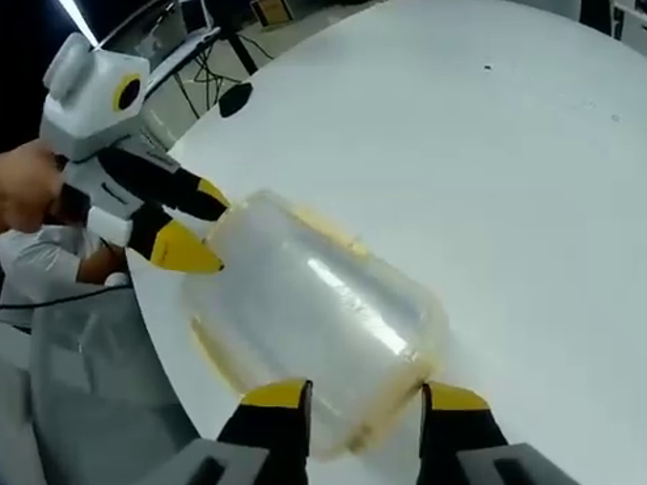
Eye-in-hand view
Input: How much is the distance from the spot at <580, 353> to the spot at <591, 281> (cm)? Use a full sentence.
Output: From the spot at <580, 353> to the spot at <591, 281> it is 6.0 centimeters.
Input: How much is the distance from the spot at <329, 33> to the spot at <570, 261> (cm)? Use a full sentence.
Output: From the spot at <329, 33> to the spot at <570, 261> it is 70.9 centimeters.
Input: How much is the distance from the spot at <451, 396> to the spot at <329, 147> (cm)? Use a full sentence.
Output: From the spot at <451, 396> to the spot at <329, 147> it is 28.8 centimeters.
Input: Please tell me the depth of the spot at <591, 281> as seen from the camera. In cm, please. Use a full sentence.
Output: The depth of the spot at <591, 281> is 13.8 centimeters.
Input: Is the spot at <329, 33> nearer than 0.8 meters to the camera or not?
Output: yes
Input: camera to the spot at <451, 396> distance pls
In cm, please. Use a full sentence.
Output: From the viewpoint of this photo, the spot at <451, 396> is 8.5 centimeters away.
